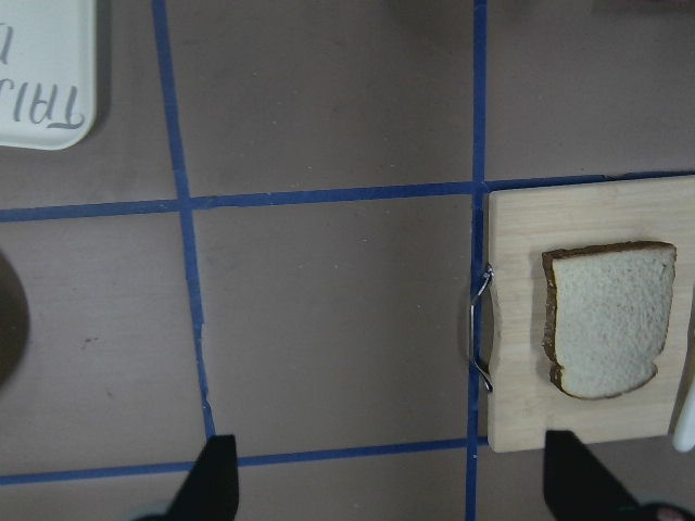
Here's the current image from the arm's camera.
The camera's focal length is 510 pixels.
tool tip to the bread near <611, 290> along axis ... 25.5 cm
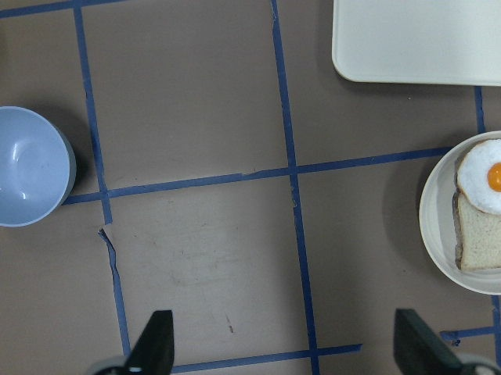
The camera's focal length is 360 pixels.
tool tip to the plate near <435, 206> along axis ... 29.3 cm
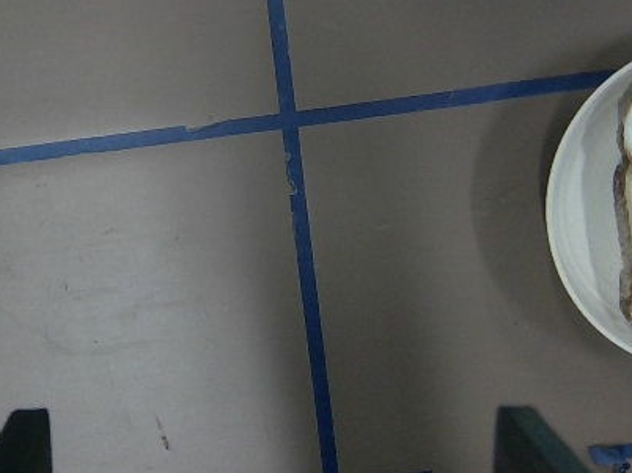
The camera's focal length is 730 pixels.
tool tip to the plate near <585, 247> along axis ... 28.7 cm
